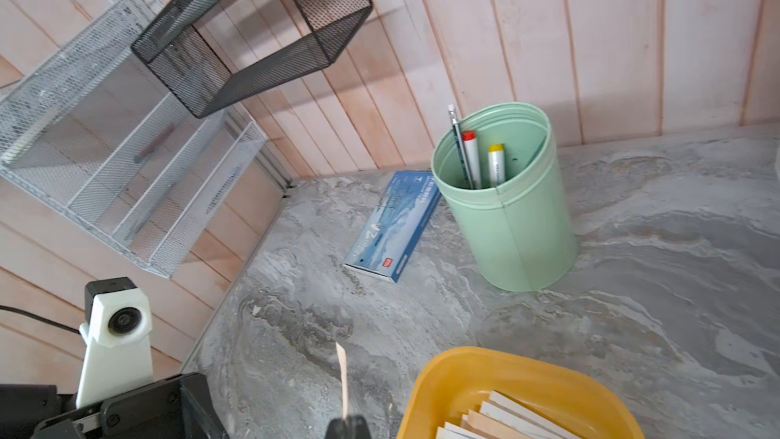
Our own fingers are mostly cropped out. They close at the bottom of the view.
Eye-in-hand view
Prompt: Please estimate how far the blue-covered booklet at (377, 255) lies ahead of the gripper tips along its pointing axis.
[A] 75.9 cm [B] 11.4 cm [C] 40.3 cm [D] 21.4 cm
Response: C

Prompt: How far to go forward till I'm level with the shallow rounded plastic storage box at (460, 377)?
[A] 18.7 cm [B] 30.7 cm
Response: A

Prompt: How far the fingers are from the mint-green round plastic cup?
[A] 43.3 cm [B] 10.5 cm [C] 27.0 cm [D] 16.8 cm
Response: C

Prompt: side-to-side offset of the shallow rounded plastic storage box at (460, 377) from fingertips
[A] right 10.7 cm [B] left 10.7 cm
Response: A

Prompt: The gripper must shift which way to line up with the blue-covered booklet, left or right?
[A] left [B] right
Response: B

